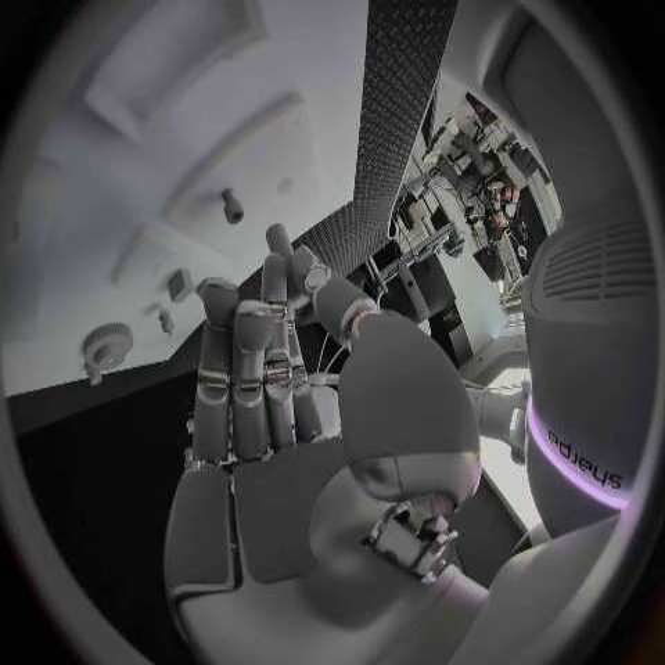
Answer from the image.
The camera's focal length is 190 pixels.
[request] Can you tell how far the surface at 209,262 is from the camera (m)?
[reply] About 0.164m.
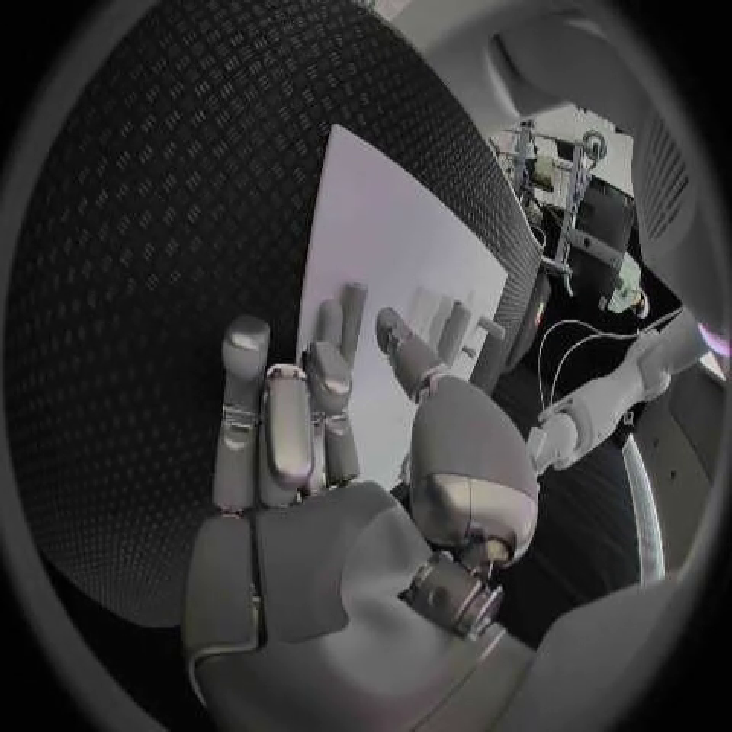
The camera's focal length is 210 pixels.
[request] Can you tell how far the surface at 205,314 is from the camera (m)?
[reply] About 0.090m.
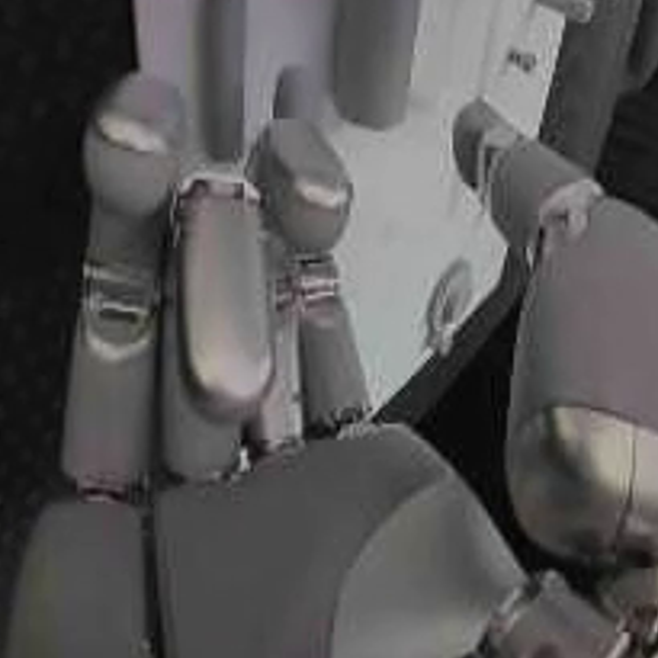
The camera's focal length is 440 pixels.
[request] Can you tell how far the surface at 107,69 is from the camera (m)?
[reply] About 0.116m.
